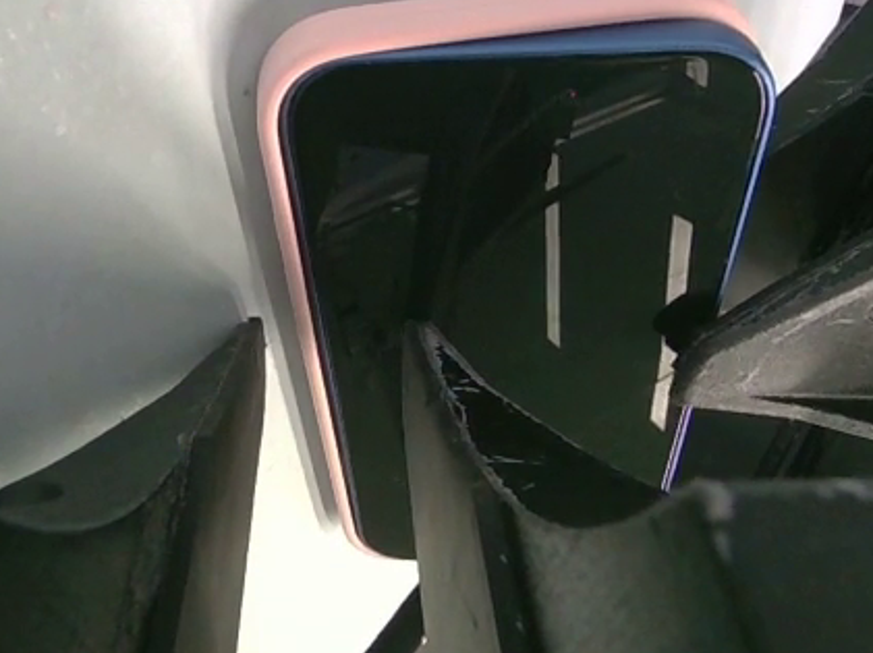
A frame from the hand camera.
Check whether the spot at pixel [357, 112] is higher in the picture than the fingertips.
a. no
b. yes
b. yes
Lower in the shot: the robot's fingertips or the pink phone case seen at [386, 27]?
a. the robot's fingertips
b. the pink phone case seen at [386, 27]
a. the robot's fingertips
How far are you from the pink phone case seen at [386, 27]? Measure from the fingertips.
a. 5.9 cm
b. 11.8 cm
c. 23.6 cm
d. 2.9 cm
a. 5.9 cm
